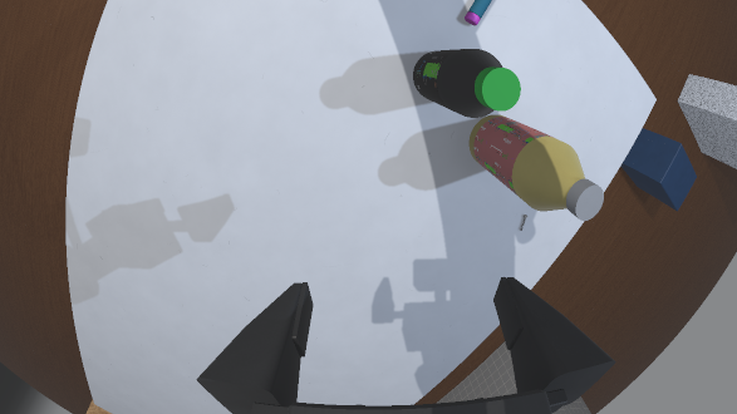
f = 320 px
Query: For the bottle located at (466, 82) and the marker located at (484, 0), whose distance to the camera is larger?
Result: marker
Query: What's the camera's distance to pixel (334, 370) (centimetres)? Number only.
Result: 52.0
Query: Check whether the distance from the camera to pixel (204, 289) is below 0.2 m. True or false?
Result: False.
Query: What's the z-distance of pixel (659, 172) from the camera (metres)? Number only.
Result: 1.015
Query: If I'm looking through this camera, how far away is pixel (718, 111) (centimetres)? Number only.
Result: 89.0
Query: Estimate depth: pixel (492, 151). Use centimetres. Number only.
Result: 30.3
